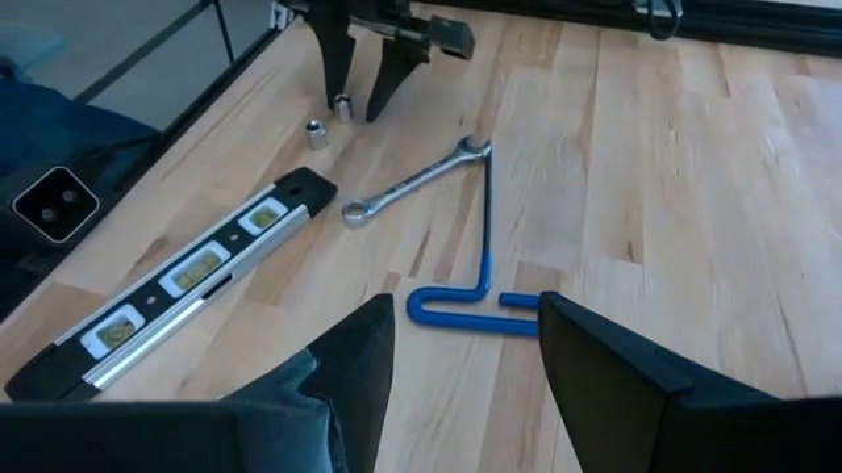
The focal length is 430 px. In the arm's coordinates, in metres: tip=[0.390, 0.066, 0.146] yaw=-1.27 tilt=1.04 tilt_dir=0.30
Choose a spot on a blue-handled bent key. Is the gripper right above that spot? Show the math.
Blue-handled bent key: at (476, 296)
Where the gripper would land: (449, 452)
Gap right in the image ≈ 0.021 m
Gap up in the image ≈ 0.094 m
Image right, in the arm's axes = (cos(yaw), sin(yaw)) = (cos(-1.27), sin(-1.27)) = (0.296, -0.955)
Image up, in the arm's axes = (-sin(yaw), cos(yaw)) = (0.955, 0.296)
Move = gap right * image right + gap up * image up = 0.021 * (0.296, -0.955) + 0.094 * (0.955, 0.296) = (0.096, 0.008) m
Target = tip + move = (0.390, 0.066) + (0.096, 0.008) = (0.486, 0.074) m
Length of the move = sqrt(0.096^2 + 0.008^2) = 0.096 m
Lined up (within 0.02 m)? 0.096 >= 0.02, so no
